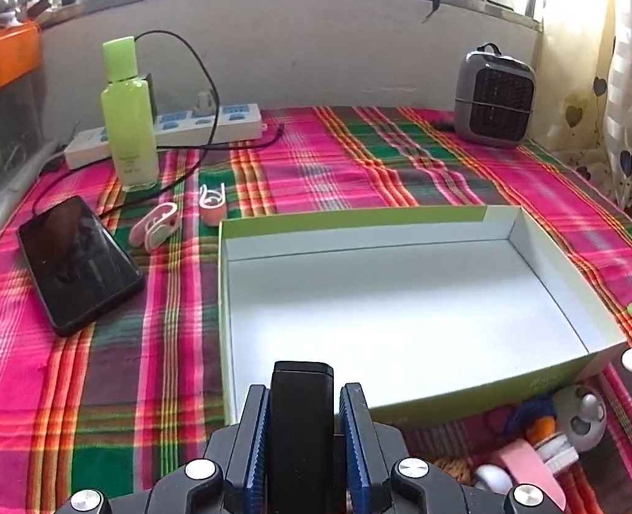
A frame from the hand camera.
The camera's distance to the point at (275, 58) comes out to 57.2 cm.
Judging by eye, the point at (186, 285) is 24.9 cm from the camera.
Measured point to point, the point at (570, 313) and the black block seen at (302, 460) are 23.8 cm apart.
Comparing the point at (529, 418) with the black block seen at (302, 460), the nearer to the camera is the black block seen at (302, 460).
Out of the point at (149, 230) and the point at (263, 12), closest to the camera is the point at (149, 230).
